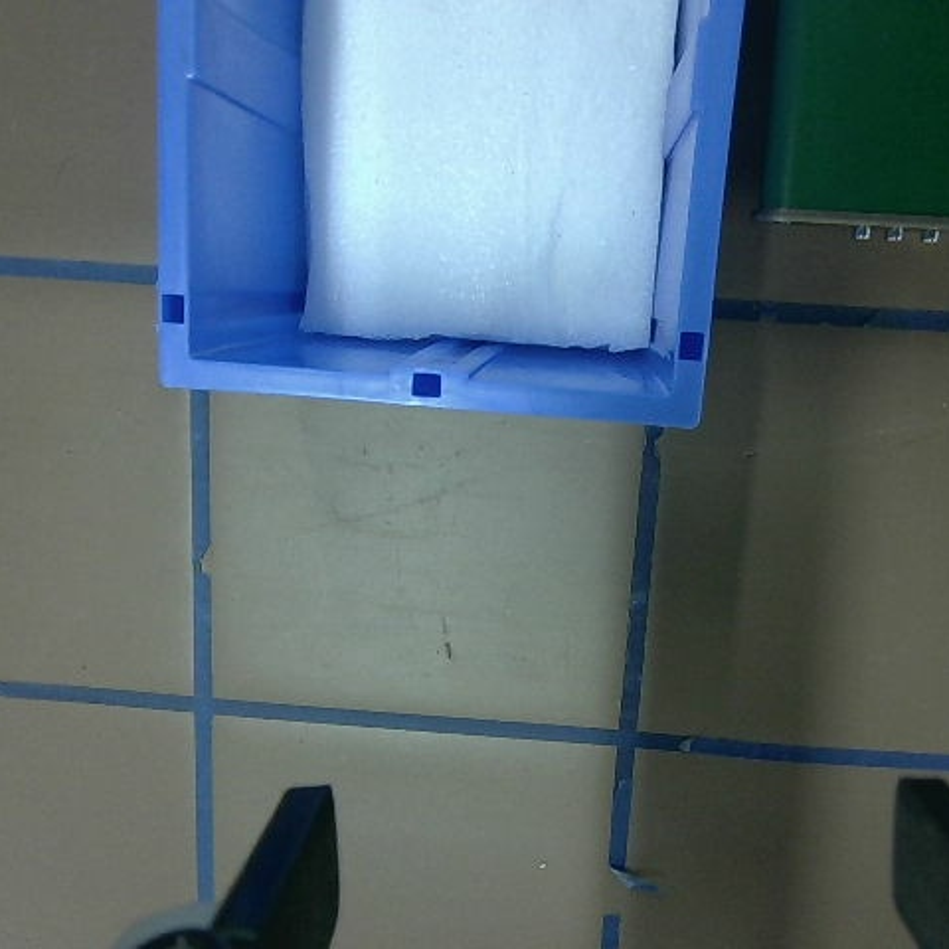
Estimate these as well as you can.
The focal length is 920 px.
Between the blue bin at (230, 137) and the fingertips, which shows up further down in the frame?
In the frame, the fingertips appear further down.
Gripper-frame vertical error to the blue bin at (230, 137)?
The gripper should go 166 mm up.
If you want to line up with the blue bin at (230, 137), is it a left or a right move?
Hmm, left.
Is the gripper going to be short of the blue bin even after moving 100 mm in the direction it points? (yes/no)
yes
